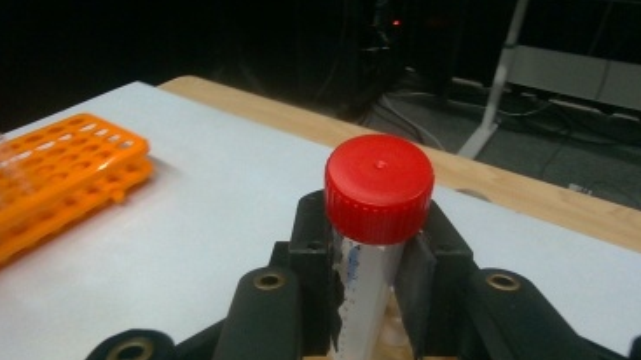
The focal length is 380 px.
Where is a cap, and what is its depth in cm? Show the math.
Pixel: (379, 177)
Opposite edges: (379, 135), (379, 243)
Size in pixels = 243 - 135 = 108 px
Actual size: about 2.2 cm
Depth = focal length * actual size / size in pixels = 380 * 2.2 / 108 = 7.7 cm
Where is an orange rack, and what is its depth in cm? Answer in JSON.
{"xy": [34, 184], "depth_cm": 32.9}
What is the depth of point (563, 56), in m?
1.387
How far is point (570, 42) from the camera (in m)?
1.554
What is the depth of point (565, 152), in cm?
157.2
